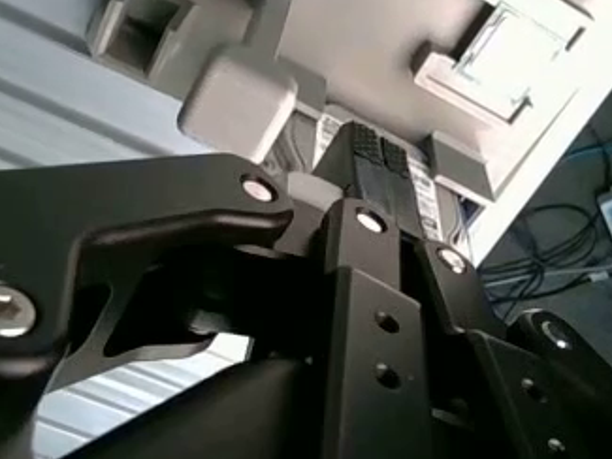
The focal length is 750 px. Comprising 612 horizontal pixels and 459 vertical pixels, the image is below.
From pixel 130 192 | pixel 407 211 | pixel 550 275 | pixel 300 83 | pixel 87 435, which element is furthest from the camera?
pixel 550 275

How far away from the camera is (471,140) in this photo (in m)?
0.38

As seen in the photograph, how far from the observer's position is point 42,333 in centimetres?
7.1

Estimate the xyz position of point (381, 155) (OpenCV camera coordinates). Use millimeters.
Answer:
(16, -16, 158)

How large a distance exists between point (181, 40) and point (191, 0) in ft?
0.06

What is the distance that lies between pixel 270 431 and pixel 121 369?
433 millimetres

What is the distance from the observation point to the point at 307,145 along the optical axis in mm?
313

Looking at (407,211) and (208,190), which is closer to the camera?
(208,190)

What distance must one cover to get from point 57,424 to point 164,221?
0.47m

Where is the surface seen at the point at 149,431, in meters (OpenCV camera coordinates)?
(-0.015, 0.020, 0.072)

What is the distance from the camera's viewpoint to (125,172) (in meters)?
0.10

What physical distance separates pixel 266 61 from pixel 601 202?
4.046 ft

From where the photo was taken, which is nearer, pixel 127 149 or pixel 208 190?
pixel 208 190

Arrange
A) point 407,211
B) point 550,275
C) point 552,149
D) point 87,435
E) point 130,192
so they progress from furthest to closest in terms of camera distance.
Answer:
point 550,275
point 87,435
point 552,149
point 407,211
point 130,192

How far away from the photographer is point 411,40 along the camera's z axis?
349mm

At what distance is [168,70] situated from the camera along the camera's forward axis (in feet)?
1.19

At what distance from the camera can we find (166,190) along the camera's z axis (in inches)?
3.99

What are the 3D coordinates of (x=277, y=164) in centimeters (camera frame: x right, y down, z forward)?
(-1.1, -2.5, 29.2)

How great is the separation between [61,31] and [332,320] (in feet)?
1.04

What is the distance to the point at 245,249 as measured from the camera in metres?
0.11

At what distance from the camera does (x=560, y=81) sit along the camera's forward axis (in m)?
0.36

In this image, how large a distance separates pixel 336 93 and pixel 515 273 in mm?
1160
